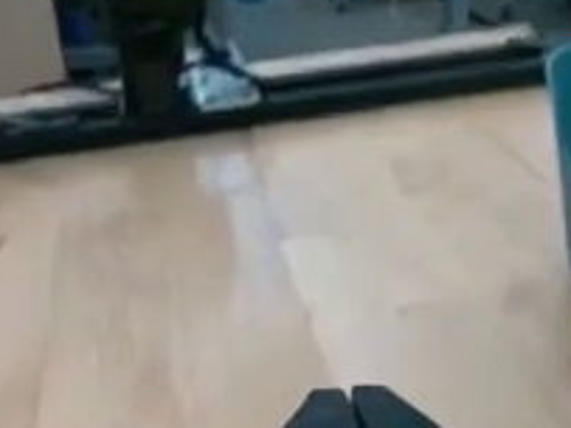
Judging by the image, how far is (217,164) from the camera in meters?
0.685

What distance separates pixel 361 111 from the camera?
30.10 inches

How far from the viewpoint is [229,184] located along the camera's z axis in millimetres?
651

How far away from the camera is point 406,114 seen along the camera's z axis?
29.58 inches

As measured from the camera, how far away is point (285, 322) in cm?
48.3

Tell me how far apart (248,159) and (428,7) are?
11.293 ft

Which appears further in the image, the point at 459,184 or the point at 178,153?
the point at 178,153

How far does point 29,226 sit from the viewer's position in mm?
613

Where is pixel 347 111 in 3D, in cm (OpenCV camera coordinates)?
(5.0, -8.4, 76.3)

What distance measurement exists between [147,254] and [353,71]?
0.328m

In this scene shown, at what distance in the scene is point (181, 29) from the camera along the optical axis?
723mm

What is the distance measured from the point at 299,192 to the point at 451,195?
10.2 centimetres

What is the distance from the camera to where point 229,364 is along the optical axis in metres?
0.452

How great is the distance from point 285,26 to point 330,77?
319.9cm

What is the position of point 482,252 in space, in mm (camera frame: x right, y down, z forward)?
(114, 23, 534)

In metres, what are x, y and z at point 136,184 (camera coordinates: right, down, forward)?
(-0.109, -0.021, 0.664)

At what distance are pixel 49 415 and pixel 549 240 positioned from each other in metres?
0.303

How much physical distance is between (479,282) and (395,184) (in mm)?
140

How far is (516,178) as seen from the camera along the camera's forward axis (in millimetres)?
622
